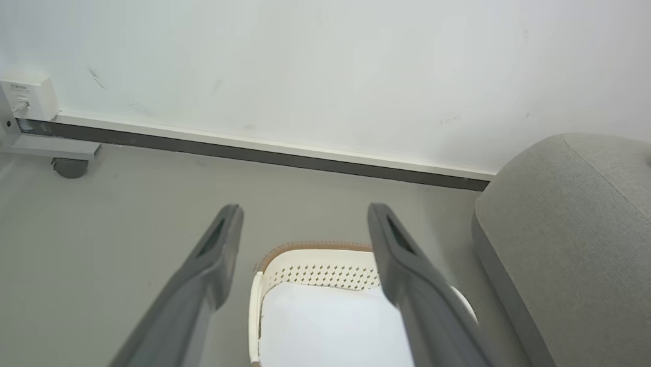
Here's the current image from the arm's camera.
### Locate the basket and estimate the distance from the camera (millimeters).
(x=310, y=261), 503 millimetres

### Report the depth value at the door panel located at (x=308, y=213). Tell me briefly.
I can't spot any door panel.

